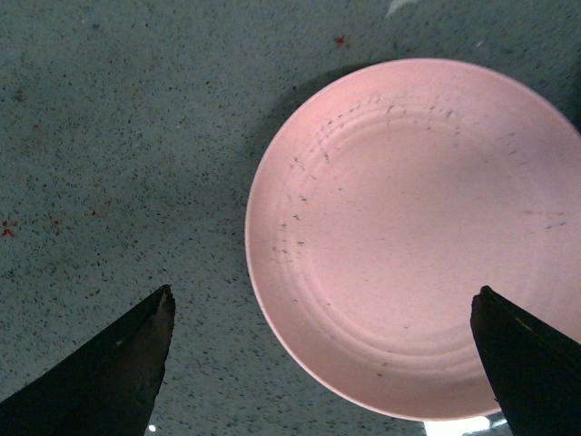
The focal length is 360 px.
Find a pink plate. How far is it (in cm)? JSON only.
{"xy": [420, 183], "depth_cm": 25.3}
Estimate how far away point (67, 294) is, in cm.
26.1
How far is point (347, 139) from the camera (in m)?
0.255
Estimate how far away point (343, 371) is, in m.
0.223
